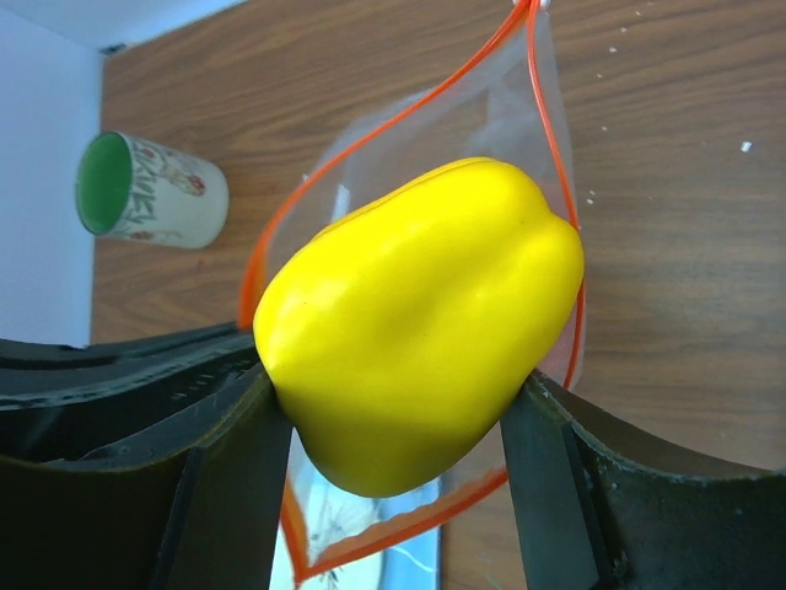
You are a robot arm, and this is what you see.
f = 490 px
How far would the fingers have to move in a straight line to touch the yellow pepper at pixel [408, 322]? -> 41 mm
